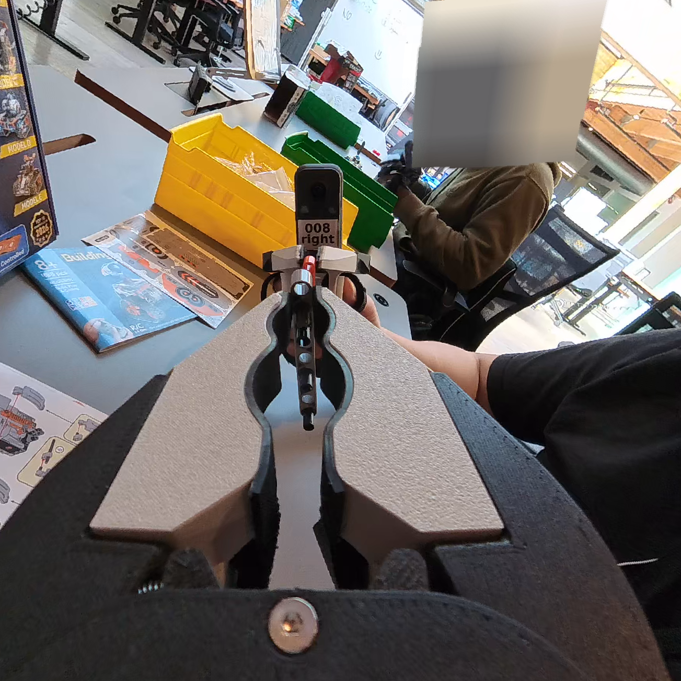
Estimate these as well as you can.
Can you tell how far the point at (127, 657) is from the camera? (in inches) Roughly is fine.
The depth is 2 in.
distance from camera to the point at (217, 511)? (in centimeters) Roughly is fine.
Roughly 7 cm from the viewpoint.
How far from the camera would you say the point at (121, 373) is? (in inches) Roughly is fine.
The depth is 13 in.
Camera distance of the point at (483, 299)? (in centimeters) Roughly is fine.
Maybe 138 cm.
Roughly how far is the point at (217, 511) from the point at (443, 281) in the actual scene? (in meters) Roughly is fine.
Straight line: 1.20 m.
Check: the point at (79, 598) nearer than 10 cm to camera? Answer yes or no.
yes
